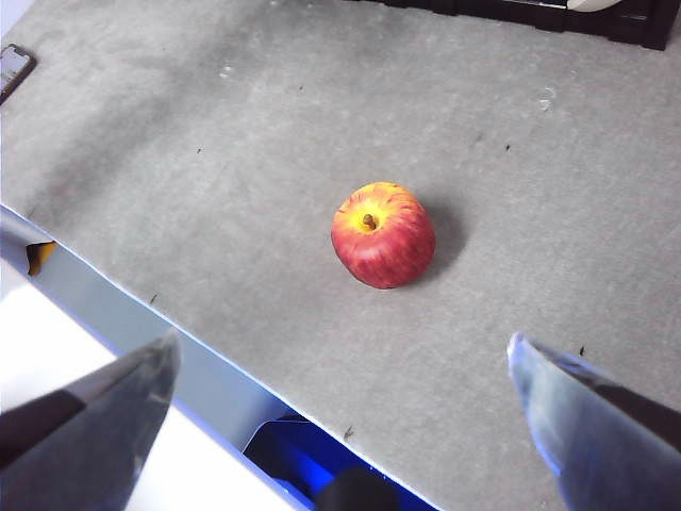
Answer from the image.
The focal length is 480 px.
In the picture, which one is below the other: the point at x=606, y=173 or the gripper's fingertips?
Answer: The gripper's fingertips
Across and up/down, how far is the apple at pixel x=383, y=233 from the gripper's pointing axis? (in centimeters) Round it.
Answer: Right by 2 centimeters, down by 3 centimeters
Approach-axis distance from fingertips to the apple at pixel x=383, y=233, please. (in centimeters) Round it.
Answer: 18 centimeters
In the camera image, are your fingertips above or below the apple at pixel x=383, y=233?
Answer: Below
